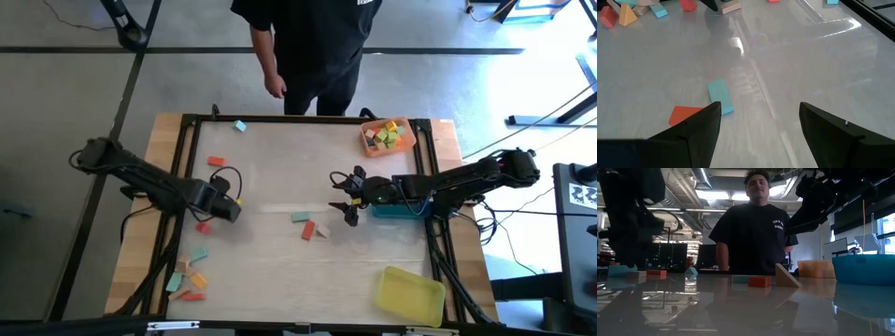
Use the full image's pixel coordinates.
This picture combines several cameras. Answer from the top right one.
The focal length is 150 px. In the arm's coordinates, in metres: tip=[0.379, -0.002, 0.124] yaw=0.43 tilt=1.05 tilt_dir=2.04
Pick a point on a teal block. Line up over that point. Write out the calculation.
Teal block: pixel (721, 96)
Going straight down, the gripper lands at: (759, 155)
Error right in the image: about -0.060 m
Error up in the image: about 0.088 m
Image right, in the arm's axes = (cos(yaw), sin(yaw)) = (cos(0.43), sin(0.43)) = (0.909, 0.417)
Image up, in the arm's axes = (-sin(yaw), cos(yaw)) = (-0.417, 0.909)
Move = error right * image right + error up * image up = -0.060 * (0.909, 0.417) + 0.088 * (-0.417, 0.909) = (-0.091, 0.055) m
New position = tip + move = (0.379, -0.002) + (-0.091, 0.055) = (0.288, 0.053) m
Distance to move = sqrt((-0.091)^2 + 0.055^2) = 0.106 m
Already lined up (within 0.02 m)? 0.106 >= 0.02, so no
